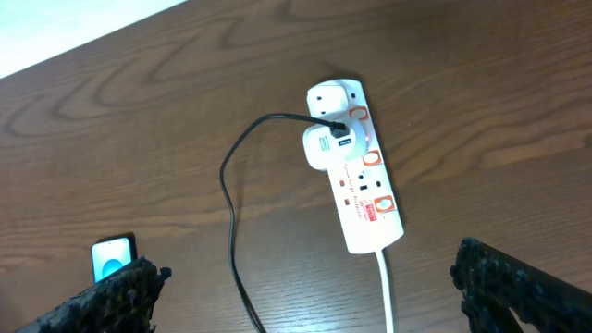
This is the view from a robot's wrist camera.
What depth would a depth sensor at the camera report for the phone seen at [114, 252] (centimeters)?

44 cm

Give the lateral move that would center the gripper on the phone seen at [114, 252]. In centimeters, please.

27 cm left

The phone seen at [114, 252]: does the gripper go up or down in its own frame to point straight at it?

down

